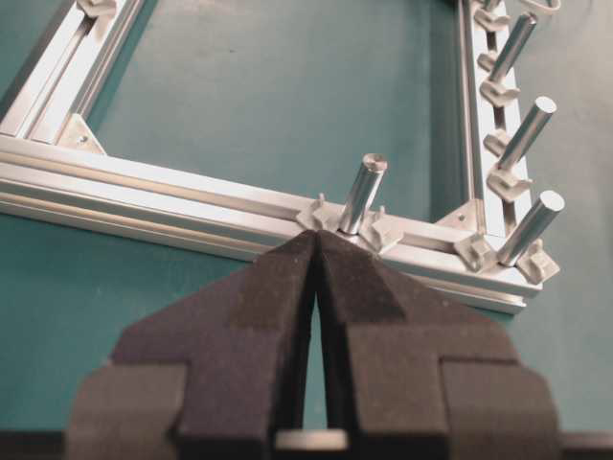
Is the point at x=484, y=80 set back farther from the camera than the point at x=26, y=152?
Yes.
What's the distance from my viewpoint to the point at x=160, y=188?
32.6 centimetres.
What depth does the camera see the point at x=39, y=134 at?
33.0 centimetres.
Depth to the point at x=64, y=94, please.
35.1 centimetres.
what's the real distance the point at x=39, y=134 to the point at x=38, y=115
2.0 centimetres.
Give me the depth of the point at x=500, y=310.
34.3 centimetres.
